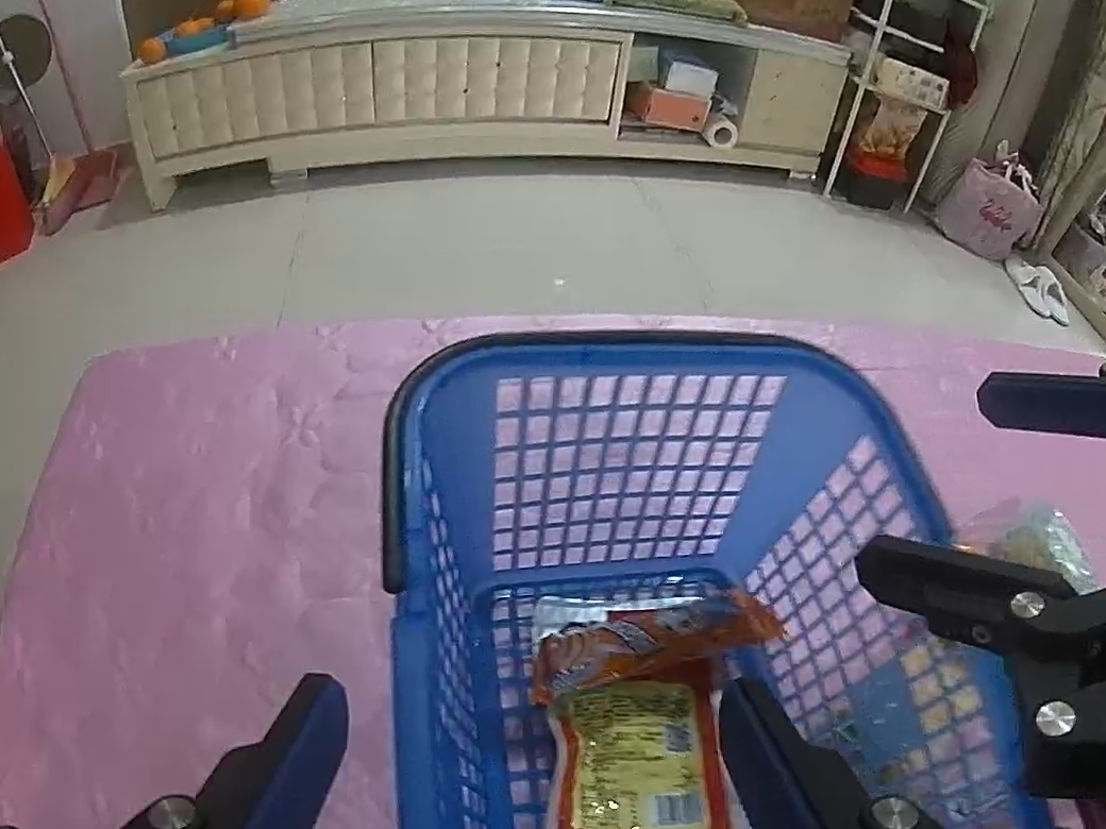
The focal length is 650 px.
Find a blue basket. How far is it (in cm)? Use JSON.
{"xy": [581, 466], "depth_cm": 26.1}
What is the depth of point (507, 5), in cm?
106.2
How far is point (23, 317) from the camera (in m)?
1.069
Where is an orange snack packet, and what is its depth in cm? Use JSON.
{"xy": [634, 643], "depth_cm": 25.6}
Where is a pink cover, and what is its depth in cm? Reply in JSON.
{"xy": [197, 557], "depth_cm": 30.1}
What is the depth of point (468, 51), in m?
1.138
